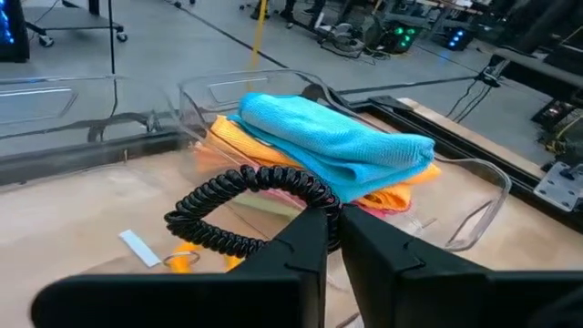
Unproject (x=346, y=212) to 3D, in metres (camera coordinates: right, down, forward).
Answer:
(0.017, 0.015, 0.096)

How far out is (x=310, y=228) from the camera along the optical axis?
0.080 meters

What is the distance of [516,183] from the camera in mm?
420

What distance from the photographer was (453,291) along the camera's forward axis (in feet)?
0.127

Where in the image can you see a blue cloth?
(332, 137)

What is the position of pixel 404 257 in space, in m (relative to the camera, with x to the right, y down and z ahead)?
(0.023, 0.019, 0.062)

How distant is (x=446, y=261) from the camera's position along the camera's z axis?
60mm

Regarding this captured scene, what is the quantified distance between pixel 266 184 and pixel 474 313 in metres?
0.074

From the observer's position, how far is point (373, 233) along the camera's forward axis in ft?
0.249

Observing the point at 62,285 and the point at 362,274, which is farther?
the point at 362,274

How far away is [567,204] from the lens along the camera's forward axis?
15.41 inches

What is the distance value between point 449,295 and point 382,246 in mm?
28

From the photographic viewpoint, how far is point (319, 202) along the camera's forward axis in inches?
3.89

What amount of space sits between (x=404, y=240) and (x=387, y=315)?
1.7cm

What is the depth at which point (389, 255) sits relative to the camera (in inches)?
2.49
